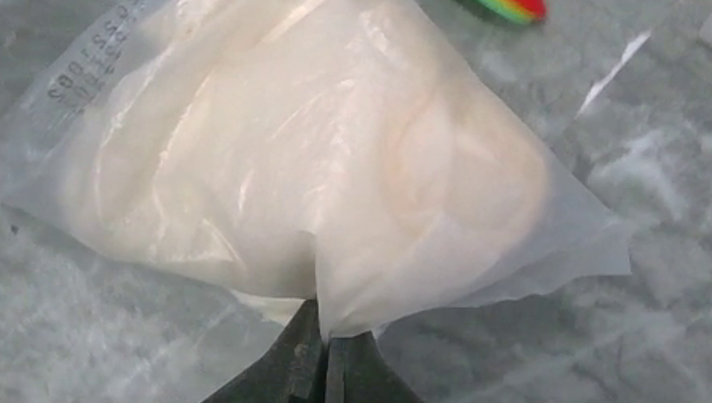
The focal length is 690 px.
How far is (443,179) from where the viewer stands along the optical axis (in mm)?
129

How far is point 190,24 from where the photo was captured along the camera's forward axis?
0.453ft

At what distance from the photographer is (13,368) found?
0.605ft

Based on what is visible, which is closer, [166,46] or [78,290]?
[166,46]

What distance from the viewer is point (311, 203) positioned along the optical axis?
128 millimetres

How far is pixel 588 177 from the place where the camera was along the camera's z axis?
0.180 m

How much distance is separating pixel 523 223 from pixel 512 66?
0.063m

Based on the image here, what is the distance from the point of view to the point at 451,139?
13.0 centimetres

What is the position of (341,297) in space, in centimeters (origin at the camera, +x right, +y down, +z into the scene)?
(-0.3, 1.8, 12.6)

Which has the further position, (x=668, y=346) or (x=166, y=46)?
(x=668, y=346)

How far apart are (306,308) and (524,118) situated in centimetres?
8.2

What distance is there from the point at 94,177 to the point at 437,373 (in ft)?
0.322

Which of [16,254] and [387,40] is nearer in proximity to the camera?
[387,40]

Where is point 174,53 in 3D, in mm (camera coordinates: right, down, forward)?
(-36, -29, 138)

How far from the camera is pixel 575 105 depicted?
0.590 feet

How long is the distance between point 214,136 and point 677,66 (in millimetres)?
121

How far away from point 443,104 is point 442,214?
0.021 metres

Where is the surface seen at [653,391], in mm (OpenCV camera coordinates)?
(78, 50, 178)

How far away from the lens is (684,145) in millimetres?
179

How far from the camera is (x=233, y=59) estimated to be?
0.458ft
